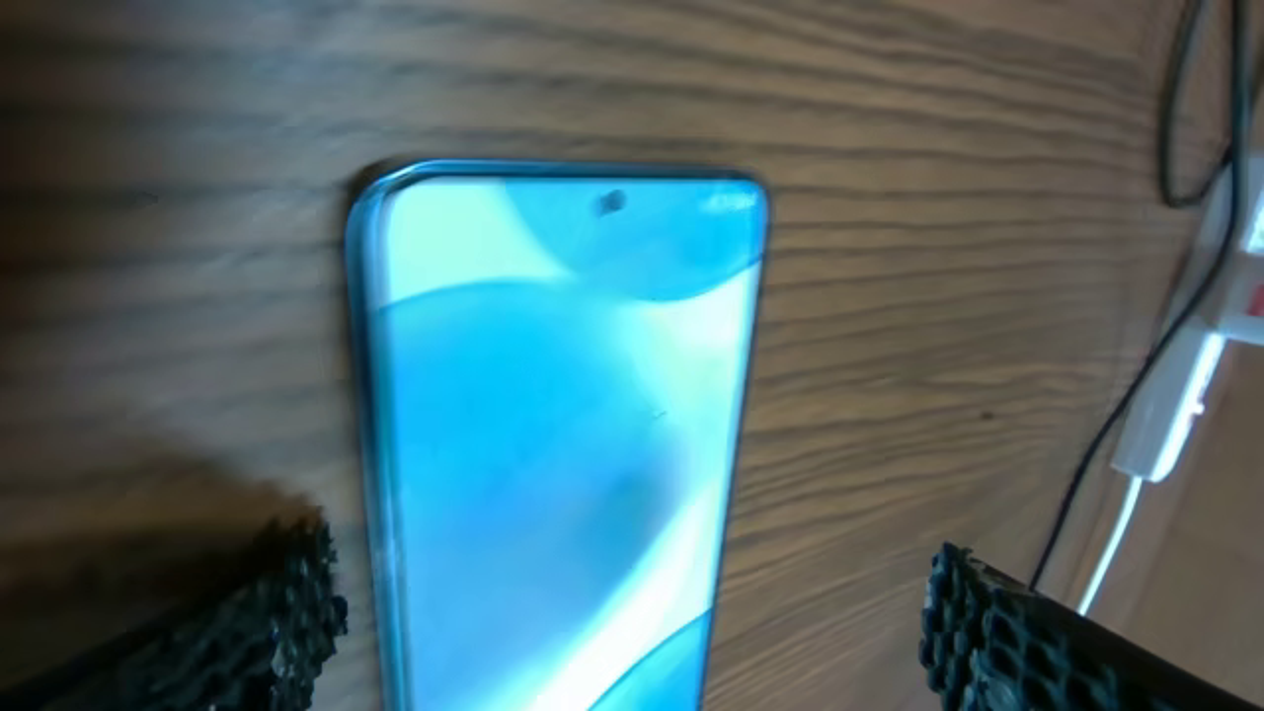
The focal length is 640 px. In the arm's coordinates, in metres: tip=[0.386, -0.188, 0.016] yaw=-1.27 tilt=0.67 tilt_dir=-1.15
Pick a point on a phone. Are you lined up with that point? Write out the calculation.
Phone: pixel (555, 277)
Spot straight below the gripper: (545, 509)
Offset right in the image ≈ 0.004 m
Offset up in the image ≈ 0.041 m
Image right, in the arm's axes = (cos(yaw), sin(yaw)) = (cos(-1.27), sin(-1.27)) = (0.296, -0.955)
Image up, in the arm's axes = (-sin(yaw), cos(yaw)) = (0.955, 0.296)
Move = offset right × image right + offset up × image up = 0.004 × (0.296, -0.955) + 0.041 × (0.955, 0.296) = (0.040, 0.008) m
Target = tip + move = (0.386, -0.188) + (0.040, 0.008) = (0.426, -0.180) m
Length of the move = √(0.040² + 0.008²) = 0.041 m
Lined up (within 0.02 m)? 0.041 ≥ 0.02, so no
